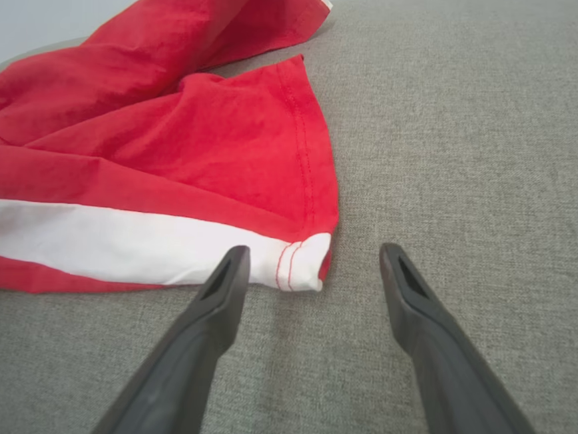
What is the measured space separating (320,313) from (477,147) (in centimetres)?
10.8

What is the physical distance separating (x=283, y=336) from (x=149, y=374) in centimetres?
6.3

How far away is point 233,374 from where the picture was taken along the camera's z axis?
11.9 centimetres

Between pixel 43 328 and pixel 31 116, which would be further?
pixel 31 116

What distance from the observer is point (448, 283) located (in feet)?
0.386

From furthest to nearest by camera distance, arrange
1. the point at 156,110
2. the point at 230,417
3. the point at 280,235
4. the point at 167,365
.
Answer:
the point at 156,110 → the point at 280,235 → the point at 230,417 → the point at 167,365

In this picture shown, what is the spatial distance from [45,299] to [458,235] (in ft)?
0.631

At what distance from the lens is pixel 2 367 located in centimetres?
15.5

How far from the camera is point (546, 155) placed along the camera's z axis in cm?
13.6

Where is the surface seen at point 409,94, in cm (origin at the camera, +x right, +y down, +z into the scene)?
(7.0, -7.1, 18.3)

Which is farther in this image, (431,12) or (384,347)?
(431,12)

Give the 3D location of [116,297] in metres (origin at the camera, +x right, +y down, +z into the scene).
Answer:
(-0.078, 0.037, 0.156)

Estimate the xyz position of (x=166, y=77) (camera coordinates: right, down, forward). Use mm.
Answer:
(-75, -86, 209)

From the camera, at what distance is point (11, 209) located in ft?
0.606

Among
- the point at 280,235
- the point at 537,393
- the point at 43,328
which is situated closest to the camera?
the point at 537,393

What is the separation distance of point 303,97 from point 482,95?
9.9 cm

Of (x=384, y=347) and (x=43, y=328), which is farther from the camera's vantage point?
(x=43, y=328)

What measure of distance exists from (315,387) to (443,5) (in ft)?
0.990

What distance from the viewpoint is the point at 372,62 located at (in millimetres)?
213

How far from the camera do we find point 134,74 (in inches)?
8.08

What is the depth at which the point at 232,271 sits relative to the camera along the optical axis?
95 mm

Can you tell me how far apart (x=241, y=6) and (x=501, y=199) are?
20.4 cm

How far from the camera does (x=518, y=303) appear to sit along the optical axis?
0.106 m
